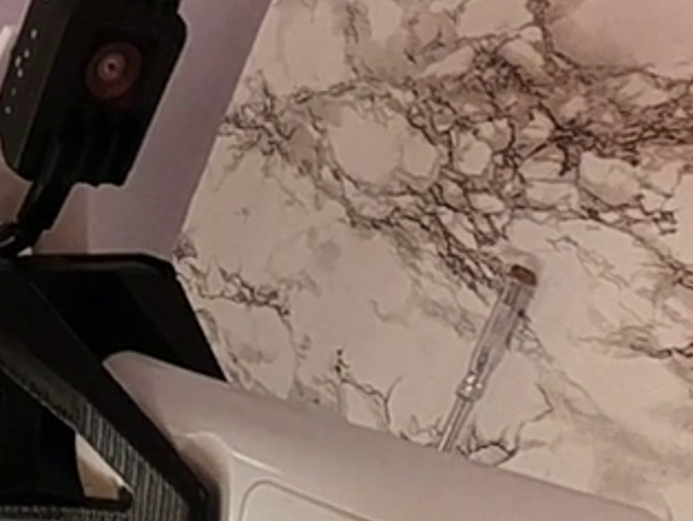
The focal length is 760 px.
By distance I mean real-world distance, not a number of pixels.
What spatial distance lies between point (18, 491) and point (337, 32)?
1.548 ft

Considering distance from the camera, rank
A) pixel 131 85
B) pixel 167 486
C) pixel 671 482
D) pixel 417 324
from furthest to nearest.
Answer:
pixel 417 324
pixel 671 482
pixel 131 85
pixel 167 486

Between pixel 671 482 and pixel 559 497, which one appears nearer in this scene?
pixel 559 497

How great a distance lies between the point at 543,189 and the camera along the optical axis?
396 millimetres

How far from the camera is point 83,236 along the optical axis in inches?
8.50

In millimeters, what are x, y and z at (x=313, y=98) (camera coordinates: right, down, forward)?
(-24, -122, 571)

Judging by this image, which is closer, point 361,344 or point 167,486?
point 167,486

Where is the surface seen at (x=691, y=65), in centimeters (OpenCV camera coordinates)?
(17.2, -9.7, 34.7)

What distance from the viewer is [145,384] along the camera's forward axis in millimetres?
161

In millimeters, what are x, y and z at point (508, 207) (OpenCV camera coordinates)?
(88, -29, 410)

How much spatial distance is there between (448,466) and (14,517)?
0.104m

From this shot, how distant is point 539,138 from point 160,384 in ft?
0.989

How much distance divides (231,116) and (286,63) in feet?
0.245

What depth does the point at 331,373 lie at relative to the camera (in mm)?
478

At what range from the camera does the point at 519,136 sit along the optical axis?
0.418 m

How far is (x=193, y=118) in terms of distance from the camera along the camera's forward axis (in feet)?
2.334

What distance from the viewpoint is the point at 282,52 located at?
2.029ft

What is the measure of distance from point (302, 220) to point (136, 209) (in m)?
0.225

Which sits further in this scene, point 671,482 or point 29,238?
point 671,482

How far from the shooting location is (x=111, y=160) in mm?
188

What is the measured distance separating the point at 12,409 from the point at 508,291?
27.5 centimetres

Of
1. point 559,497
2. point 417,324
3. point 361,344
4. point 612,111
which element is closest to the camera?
point 559,497

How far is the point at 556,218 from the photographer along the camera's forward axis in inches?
15.21
